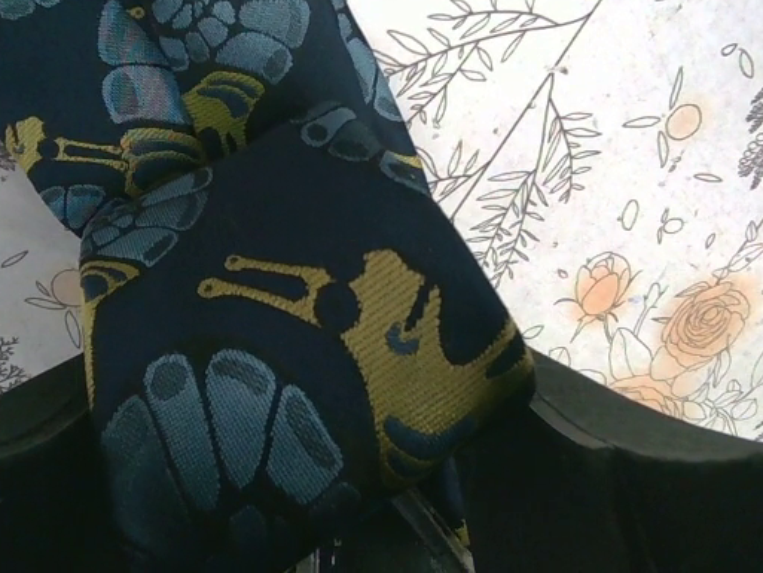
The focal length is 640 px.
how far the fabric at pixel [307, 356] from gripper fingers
The gap from the gripper tips to the fabric at pixel [307, 356] is around 66 mm.

